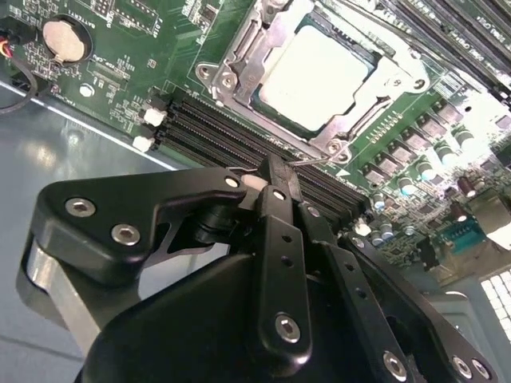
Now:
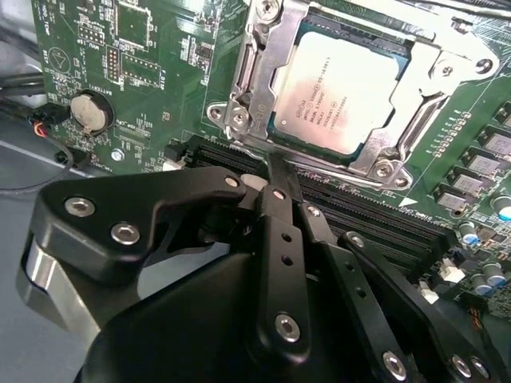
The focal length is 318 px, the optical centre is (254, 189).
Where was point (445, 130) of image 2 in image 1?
[382, 124]
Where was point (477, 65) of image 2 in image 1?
[416, 82]
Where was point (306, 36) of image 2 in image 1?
[305, 28]
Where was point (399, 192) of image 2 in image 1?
[339, 165]
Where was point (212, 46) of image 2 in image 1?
[216, 10]
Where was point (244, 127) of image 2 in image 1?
[231, 91]
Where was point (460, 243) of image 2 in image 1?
[371, 208]
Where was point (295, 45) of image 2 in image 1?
[295, 33]
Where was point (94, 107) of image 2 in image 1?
[74, 37]
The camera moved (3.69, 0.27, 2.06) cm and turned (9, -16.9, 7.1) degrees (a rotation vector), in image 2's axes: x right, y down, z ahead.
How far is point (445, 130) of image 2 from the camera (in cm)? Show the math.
Same point in image 1: (382, 124)
Lens distortion: small
With the camera's turn undone = (382, 124) rotated by (-9, 16.9, -7.1) degrees = (496, 144)
Disparity in x = 496 - 445 = 51 px
Pixels from centre = 496 - 254 = 242 px
Depth = (focal length * move right - pixels from centre * move ahead) / disparity = (318 * 3.69 - 242 * 2.06) / 51 = (1173.42 - 498.52) / 51 = 674.9 / 51 = 13.2 cm
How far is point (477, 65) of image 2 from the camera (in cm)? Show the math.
Same point in image 1: (416, 82)
Lens distortion: small
With the camera's turn undone = (416, 82) rotated by (-9, 16.9, -7.1) degrees = (531, 90)
Disparity in x = 531 - 477 = 54 px
Pixels from centre = 531 - 254 = 277 px
Depth = (focal length * move right - pixels from centre * move ahead) / disparity = (318 * 3.69 - 277 * 2.06) / 54 = (1173.42 - 570.62) / 54 = 602.8 / 54 = 11.2 cm
